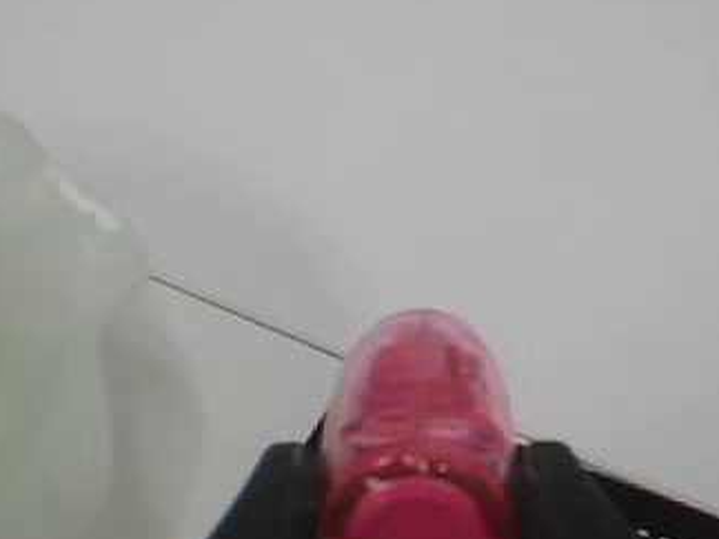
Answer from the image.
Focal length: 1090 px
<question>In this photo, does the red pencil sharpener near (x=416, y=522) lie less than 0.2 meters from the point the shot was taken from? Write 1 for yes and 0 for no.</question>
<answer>1</answer>
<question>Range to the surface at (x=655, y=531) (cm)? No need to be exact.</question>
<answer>15 centimeters</answer>
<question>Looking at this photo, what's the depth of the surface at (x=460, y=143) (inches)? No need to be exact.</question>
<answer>15 inches</answer>
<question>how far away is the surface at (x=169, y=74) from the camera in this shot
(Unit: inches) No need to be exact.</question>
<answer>16 inches</answer>
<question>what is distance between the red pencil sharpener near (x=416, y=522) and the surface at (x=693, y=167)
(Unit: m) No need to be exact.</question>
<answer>0.30 meters</answer>
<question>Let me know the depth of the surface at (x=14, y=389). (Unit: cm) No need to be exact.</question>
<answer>29 centimeters</answer>
